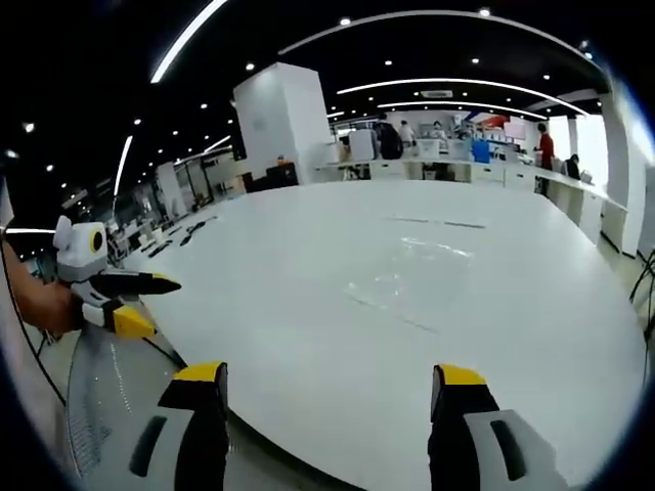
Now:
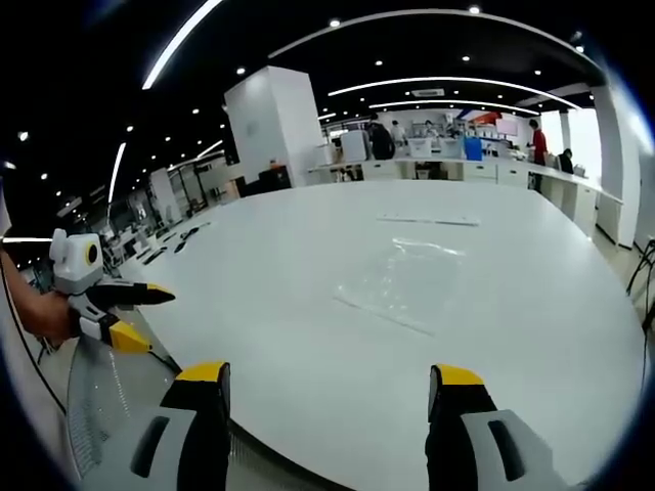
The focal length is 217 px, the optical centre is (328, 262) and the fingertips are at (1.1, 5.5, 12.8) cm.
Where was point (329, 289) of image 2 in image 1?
[334, 286]
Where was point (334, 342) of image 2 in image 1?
[339, 338]
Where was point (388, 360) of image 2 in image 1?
[393, 357]
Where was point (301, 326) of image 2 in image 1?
[306, 322]
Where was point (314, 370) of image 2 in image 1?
[318, 366]
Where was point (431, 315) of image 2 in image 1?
[437, 314]
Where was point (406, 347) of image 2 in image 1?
[411, 345]
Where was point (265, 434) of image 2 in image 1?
[266, 428]
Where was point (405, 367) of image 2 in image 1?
[410, 365]
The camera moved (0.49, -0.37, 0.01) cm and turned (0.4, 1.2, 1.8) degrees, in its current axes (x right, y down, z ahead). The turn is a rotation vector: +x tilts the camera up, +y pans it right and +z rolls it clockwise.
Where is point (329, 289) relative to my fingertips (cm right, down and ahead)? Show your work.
In image 1: (334, 286)
Lens distortion: small
With the camera's turn undone = (334, 286) rotated by (-0.4, -1.2, -1.8) degrees = (330, 287)
Parallax in y = 287 − 289 = -2 px, too small to triangulate
Depth by eye ≈ 36.6 cm
Right of the camera = (x − centre x) × depth ÷ focal length = (329 − 328) × 36.6 ÷ 217 = 0.2 cm
Down from the camera = (y − centre y) × depth ÷ focal length = (289 − 262) × 36.6 ÷ 217 = 4.6 cm
From the fingertips = (right, down, depth) − fingertips = (0.2, 4.6, 36.6) − (1.1, 5.5, 12.8) = (-0.9, -0.9, 23.8) cm
Between the fingers? no
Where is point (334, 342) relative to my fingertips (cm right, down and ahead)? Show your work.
In image 1: (339, 338)
Lens distortion: small
With the camera's turn undone = (339, 338) rotated by (-0.4, -1.2, -1.8) degrees = (337, 339)
Parallax in x = 337 − 334 = 3 px, too small to triangulate
Depth by eye ≈ 26.6 cm
Right of the camera ≈ 0.7 cm
Down from the camera ≈ 10.2 cm
From the fingertips = (right, down, depth) − fingertips = (0.7, 10.2, 26.6) − (1.1, 5.5, 12.8) = (-0.4, 4.7, 13.8) cm
Between the fingers? no
